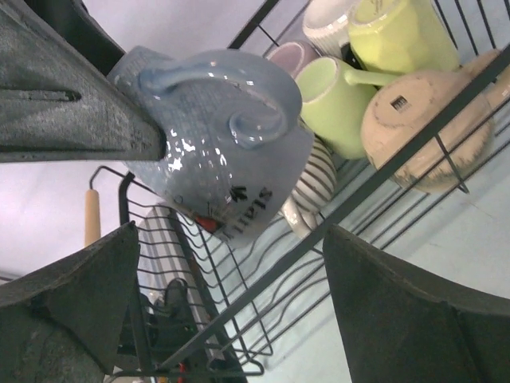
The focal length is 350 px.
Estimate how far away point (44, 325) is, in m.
0.075
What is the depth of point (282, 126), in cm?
11.6
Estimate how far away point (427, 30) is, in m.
0.311
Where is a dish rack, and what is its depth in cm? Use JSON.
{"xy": [384, 211], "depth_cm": 37.2}
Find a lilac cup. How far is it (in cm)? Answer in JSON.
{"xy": [295, 53], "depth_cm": 41.6}
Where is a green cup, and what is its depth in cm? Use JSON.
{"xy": [337, 91], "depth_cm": 33.2}
